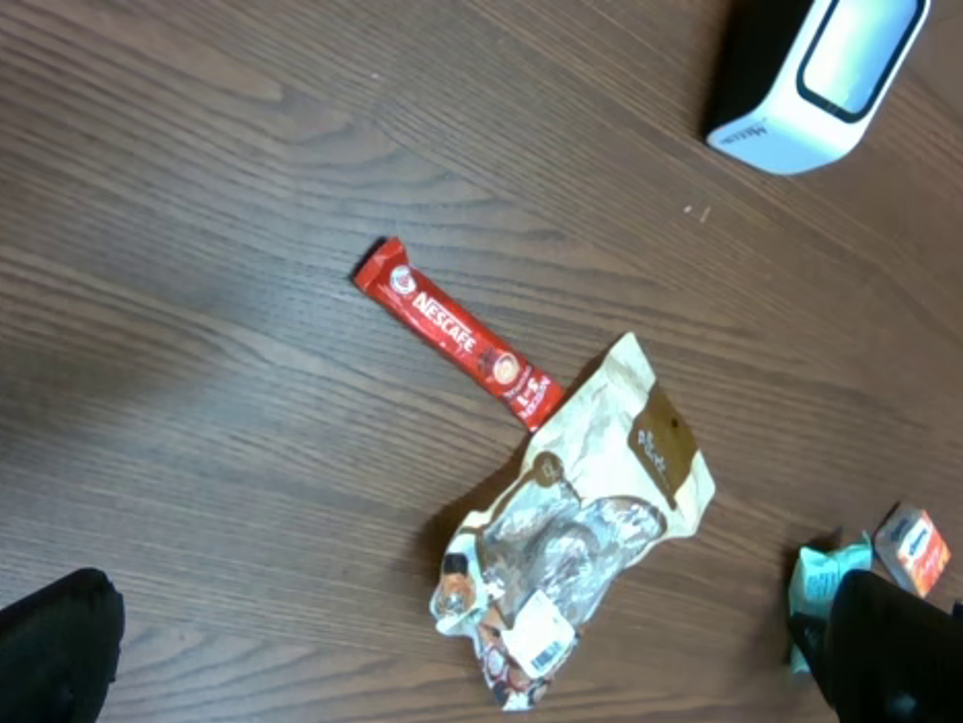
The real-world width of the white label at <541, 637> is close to 3.9 cm.
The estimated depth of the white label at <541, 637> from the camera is 41.7 cm.
